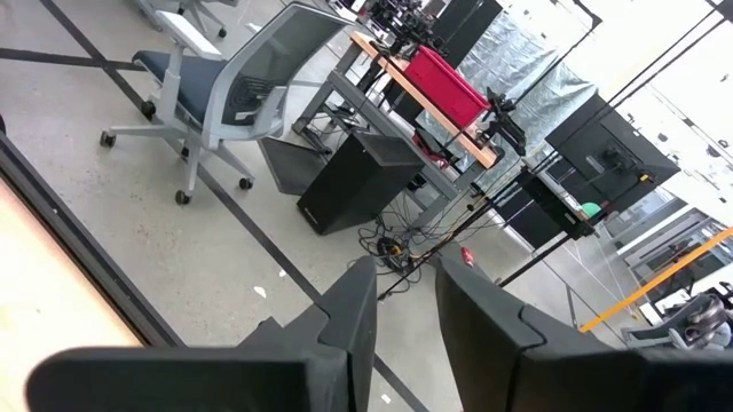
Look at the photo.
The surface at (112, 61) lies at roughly 1.9 m from the camera.
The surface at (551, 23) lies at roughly 3.3 m from the camera.
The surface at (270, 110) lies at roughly 1.5 m from the camera.
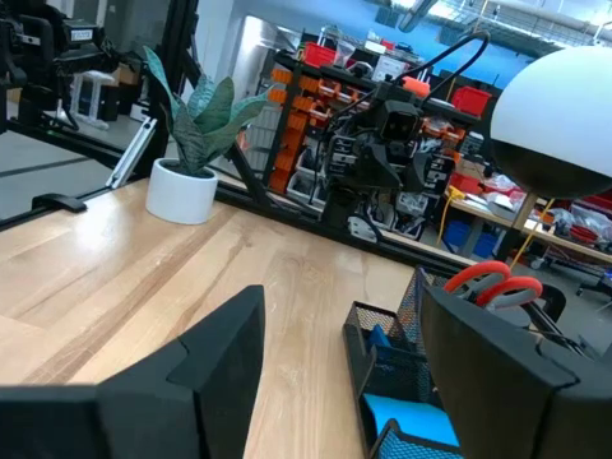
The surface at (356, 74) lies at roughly 2.2 m from the camera.
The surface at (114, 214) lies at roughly 0.6 m from the camera.
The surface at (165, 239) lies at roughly 0.5 m from the camera.
